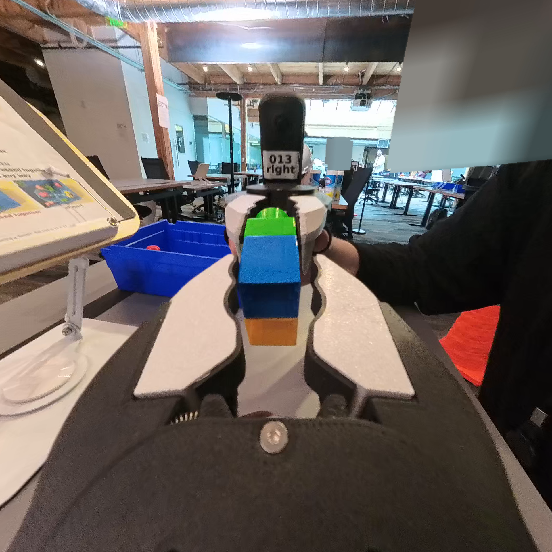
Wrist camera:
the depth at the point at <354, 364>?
2.7 inches

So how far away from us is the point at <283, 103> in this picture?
8.4 inches

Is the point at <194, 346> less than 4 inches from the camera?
yes

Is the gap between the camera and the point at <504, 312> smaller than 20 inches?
yes

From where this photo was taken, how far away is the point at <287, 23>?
127.8 inches

